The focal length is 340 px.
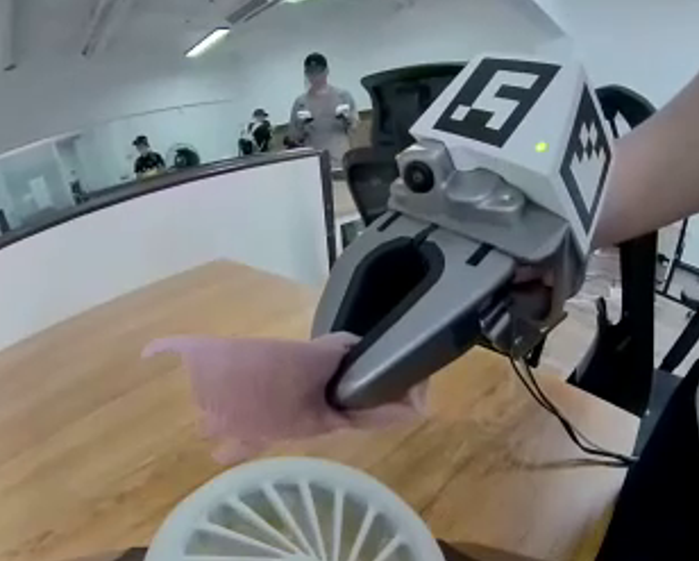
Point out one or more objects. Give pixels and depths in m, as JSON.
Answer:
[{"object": "cloth", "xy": [253, 394], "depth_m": 0.126}]

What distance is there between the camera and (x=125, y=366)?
0.475 meters

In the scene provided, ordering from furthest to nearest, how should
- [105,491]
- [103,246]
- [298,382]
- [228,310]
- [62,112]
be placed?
[62,112], [103,246], [228,310], [105,491], [298,382]

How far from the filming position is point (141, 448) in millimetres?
311

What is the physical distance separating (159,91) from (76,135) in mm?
1530

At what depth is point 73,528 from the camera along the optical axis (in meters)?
0.204

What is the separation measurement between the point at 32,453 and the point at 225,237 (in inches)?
31.66

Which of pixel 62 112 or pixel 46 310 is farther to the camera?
pixel 62 112

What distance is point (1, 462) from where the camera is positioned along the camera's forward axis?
0.870 ft

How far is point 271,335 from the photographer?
55.1 centimetres

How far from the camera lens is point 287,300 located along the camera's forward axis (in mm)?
677

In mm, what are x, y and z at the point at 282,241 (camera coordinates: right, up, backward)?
(-223, 136, -1174)

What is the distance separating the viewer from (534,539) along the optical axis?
22.4 centimetres

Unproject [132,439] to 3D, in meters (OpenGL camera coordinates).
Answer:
(-0.259, -0.180, -0.325)

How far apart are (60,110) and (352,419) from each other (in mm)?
6495

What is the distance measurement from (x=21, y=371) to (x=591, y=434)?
93.8cm

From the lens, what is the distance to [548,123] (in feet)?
0.467

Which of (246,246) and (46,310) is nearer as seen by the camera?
(46,310)
